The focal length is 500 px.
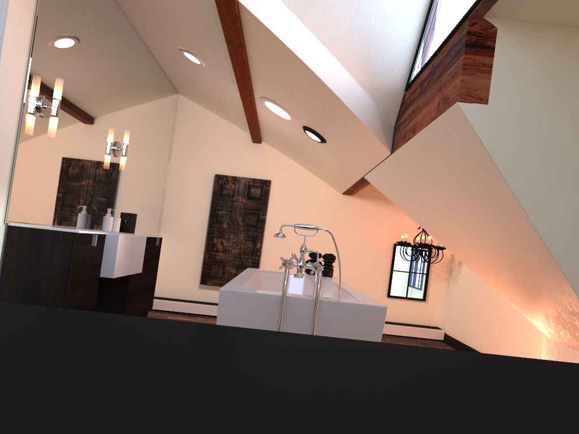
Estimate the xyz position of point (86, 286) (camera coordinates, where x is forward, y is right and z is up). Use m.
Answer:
(2.79, -1.13, -0.28)

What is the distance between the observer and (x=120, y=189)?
13.9ft

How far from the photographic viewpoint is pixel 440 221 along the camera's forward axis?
10.2ft

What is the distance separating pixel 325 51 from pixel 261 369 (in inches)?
106

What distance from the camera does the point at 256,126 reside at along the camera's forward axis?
5015 millimetres

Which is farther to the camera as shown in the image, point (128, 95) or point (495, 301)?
point (495, 301)

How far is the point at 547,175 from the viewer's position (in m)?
2.05

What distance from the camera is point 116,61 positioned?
12.5 feet

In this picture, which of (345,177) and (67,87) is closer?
(67,87)

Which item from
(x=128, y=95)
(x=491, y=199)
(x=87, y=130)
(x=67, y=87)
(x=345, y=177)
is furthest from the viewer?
(x=345, y=177)

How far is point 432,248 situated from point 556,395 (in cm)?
506

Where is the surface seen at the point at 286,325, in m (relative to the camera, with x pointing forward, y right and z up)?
(2.40, -0.01, -0.42)

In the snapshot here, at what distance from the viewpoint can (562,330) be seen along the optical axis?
7.75 ft

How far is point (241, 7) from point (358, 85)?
0.85 metres

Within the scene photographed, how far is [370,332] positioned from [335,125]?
1662 mm

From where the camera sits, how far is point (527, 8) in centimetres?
197

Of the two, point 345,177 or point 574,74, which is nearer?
point 574,74

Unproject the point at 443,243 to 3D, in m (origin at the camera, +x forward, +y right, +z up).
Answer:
(3.30, 1.01, -0.04)

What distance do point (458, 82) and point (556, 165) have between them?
522mm

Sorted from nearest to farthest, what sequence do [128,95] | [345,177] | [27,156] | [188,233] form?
[27,156] < [128,95] < [345,177] < [188,233]

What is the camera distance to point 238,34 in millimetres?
2841

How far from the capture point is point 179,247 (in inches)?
228

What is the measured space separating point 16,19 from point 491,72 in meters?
2.25
